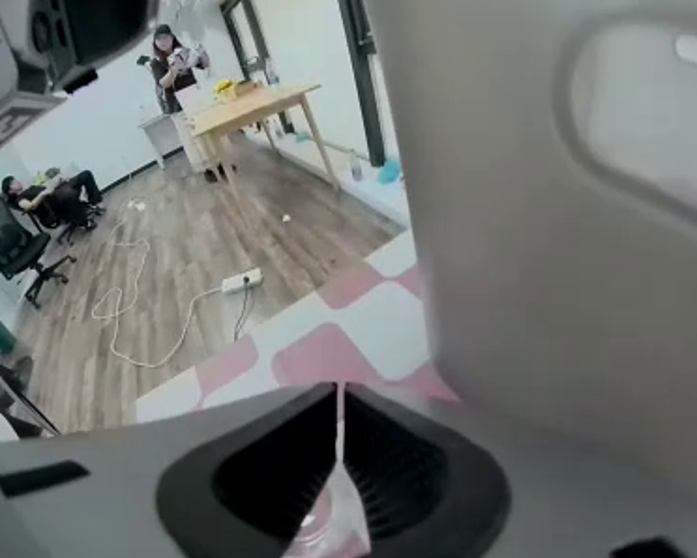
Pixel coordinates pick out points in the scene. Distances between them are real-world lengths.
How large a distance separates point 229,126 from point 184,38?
111.76 inches

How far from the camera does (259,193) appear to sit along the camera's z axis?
205.2 cm

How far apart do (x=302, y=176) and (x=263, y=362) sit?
209.7cm

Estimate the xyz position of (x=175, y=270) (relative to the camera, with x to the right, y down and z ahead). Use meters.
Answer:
(-1.075, -0.032, 1.577)

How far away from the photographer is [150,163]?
313.4 cm

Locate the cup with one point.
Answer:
(311,543)

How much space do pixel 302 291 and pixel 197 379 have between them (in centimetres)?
106.8

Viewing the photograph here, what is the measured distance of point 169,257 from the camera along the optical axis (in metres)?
1.684

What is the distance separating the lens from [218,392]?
0.762ft

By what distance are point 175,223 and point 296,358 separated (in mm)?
2248

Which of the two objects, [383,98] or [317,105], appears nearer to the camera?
[383,98]

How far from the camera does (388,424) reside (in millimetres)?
84

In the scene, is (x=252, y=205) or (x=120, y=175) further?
(x=120, y=175)

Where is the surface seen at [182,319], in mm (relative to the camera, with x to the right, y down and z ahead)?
(-834, 220, 1299)

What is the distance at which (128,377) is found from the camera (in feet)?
3.597

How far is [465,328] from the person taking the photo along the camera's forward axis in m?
0.141

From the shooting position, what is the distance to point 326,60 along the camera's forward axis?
5.145ft
